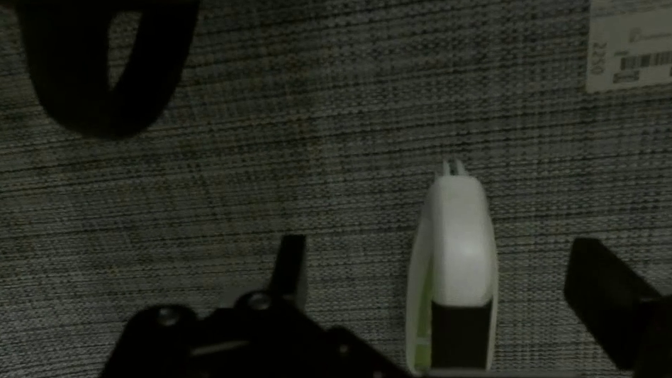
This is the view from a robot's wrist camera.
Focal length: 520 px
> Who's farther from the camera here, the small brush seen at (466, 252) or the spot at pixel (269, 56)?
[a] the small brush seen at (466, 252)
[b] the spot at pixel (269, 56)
[b] the spot at pixel (269, 56)
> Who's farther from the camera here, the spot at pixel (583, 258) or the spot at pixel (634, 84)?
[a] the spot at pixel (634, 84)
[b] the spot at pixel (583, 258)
[a] the spot at pixel (634, 84)
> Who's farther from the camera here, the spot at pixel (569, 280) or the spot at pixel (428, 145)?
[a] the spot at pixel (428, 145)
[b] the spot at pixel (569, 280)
[a] the spot at pixel (428, 145)
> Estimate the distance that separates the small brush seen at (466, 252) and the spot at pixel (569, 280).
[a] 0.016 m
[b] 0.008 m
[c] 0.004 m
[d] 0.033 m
[d] 0.033 m
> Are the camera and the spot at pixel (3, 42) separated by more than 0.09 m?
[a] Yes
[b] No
[a] Yes
